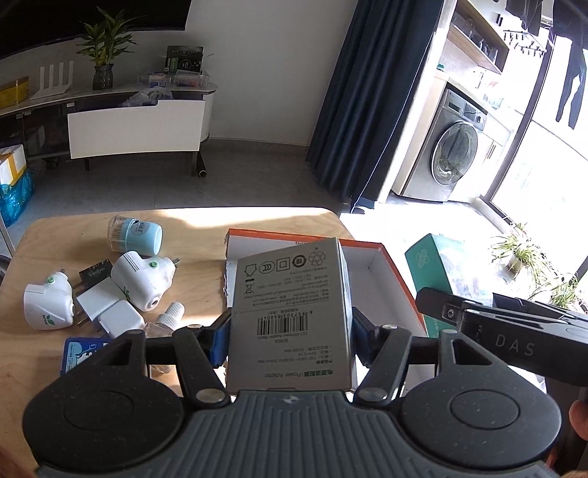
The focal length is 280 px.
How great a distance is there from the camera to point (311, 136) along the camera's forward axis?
161.0 cm

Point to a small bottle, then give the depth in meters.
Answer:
[167, 316], 0.237 meters

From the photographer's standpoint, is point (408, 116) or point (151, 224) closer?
point (151, 224)

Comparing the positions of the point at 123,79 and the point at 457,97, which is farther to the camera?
the point at 457,97

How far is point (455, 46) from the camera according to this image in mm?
1477

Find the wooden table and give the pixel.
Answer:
(40, 358)

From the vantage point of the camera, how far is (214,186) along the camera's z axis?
119.7 centimetres

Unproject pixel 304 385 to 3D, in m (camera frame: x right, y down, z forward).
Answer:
(0.005, 0.053, 0.099)

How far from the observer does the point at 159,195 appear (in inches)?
41.34

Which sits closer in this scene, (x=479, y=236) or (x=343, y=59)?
(x=343, y=59)

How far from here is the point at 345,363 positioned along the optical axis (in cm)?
9.9

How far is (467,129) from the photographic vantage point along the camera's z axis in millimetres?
1393

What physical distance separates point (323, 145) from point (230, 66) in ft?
2.256

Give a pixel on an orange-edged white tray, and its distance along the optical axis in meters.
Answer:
(371, 257), 0.391 meters

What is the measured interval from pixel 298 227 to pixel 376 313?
0.189 metres

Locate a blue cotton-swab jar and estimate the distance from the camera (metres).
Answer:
(137,235), 0.289 metres

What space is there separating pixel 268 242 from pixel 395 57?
44.10 inches

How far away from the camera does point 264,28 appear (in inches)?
41.64

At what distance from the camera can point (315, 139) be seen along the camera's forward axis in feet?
5.004

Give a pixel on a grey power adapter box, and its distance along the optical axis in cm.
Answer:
[290, 316], 11.6 cm

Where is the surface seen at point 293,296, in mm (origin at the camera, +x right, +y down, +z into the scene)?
(0, 19, 121)

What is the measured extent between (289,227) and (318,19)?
4.480ft
